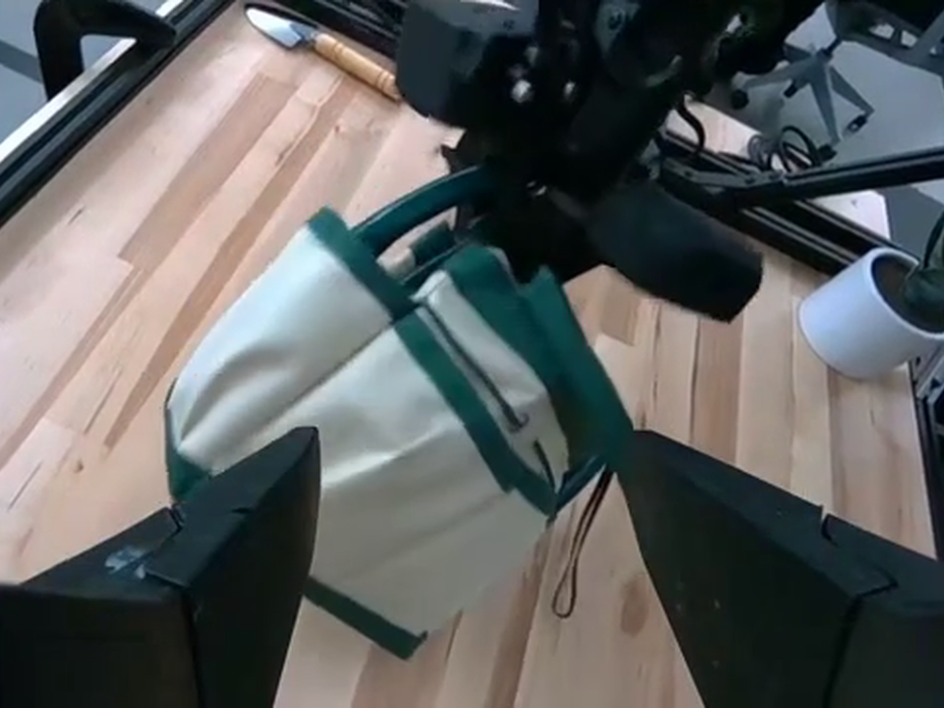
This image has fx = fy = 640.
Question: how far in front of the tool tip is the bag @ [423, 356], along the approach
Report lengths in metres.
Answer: 0.110 meters

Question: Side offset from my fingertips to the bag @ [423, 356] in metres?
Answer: 0.008 meters to the left

